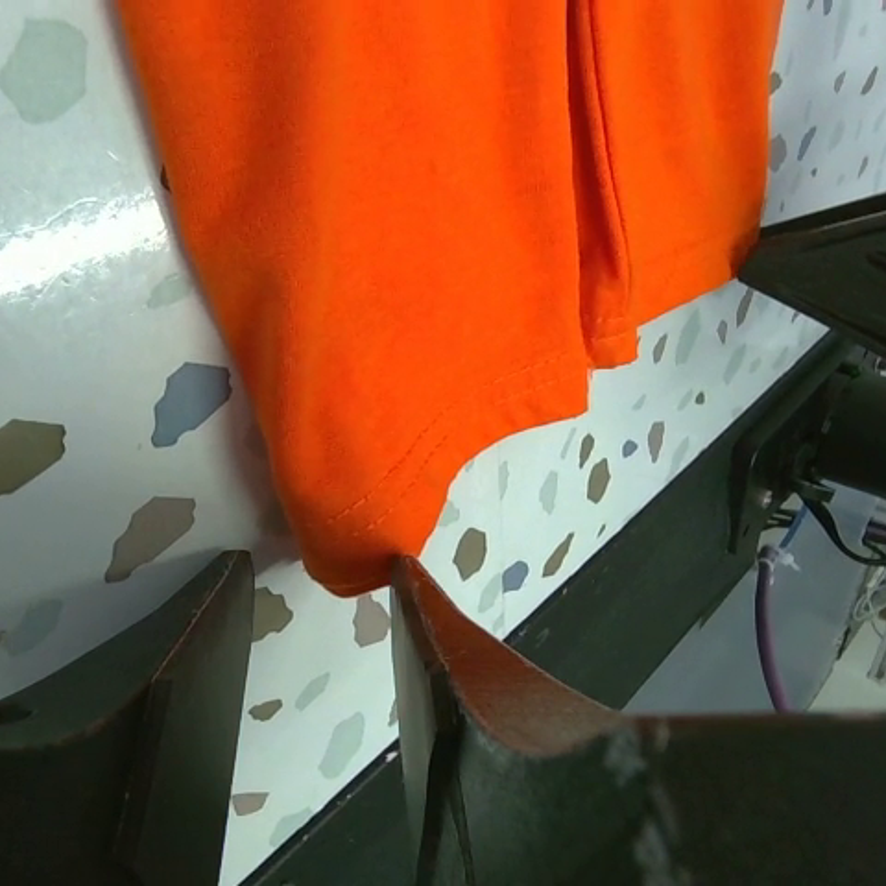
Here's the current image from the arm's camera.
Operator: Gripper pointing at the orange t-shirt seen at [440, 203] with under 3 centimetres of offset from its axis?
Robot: No
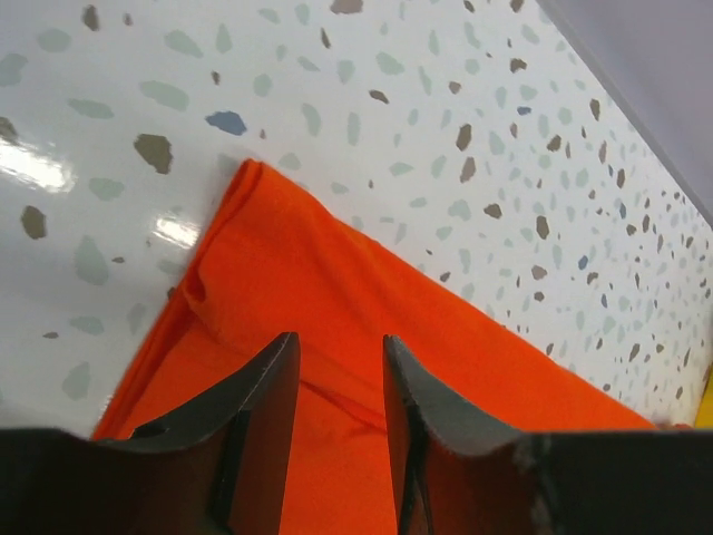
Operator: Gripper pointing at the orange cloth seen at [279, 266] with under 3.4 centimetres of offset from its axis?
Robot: No
